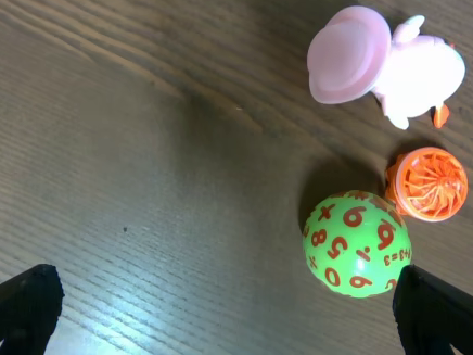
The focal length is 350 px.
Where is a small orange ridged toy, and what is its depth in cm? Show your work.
Pixel: (427, 176)
Endpoints: (388, 184), (468, 184)
Apparent size = 468 - 388 = 80 px
Actual size ≈ 5.4 cm
Distance from the camera = focal length · actual size / apparent size = 350 · 5.4 / 80 = 23.6 cm
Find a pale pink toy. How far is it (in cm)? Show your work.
Pixel: (408, 68)
Endpoints: (314, 40), (457, 87)
Apparent size = √((457 - 314)² + (87 - 40)²) = 151 px
Actual size ≈ 10.1 cm
Distance from the camera = focal length · actual size / apparent size = 350 · 10.1 / 151 = 23.4 cm
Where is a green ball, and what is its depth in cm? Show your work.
Pixel: (357, 245)
Endpoints: (345, 192), (368, 296)
Apparent size = √((368 - 345)² + (296 - 192)²) = 107 px
Actual size ≈ 6.2 cm
Distance from the camera = focal length · actual size / apparent size = 350 · 6.2 / 107 = 20.3 cm
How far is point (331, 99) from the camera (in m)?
0.234
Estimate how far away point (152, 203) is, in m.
0.253
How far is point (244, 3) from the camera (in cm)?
27.1
